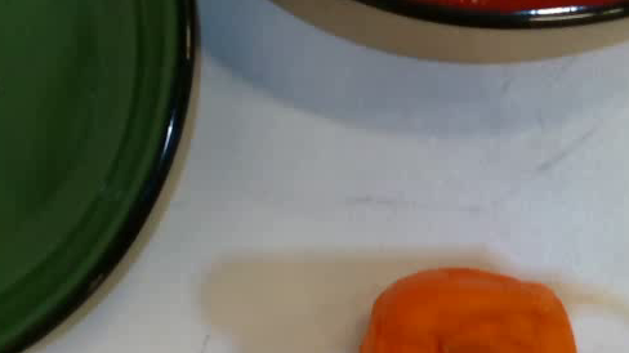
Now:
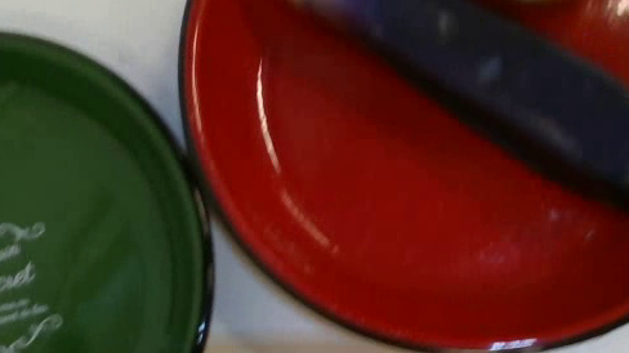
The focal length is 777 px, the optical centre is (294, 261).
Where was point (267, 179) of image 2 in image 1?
out of view
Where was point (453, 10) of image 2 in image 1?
out of view
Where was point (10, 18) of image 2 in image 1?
out of view
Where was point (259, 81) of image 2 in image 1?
out of view
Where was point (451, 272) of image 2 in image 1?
out of view
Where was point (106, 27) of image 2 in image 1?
out of view
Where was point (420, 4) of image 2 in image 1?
out of view
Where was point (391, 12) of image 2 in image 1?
out of view
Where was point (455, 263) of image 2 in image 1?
out of view
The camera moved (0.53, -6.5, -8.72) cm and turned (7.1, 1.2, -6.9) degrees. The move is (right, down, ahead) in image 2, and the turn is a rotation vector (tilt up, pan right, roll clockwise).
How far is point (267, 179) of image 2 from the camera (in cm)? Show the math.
Match in image 1: out of view, so can't triangulate
Depth ≈ 35.1 cm
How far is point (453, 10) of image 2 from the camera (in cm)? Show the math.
Match in image 1: out of view, so can't triangulate
Depth ≈ 32.2 cm
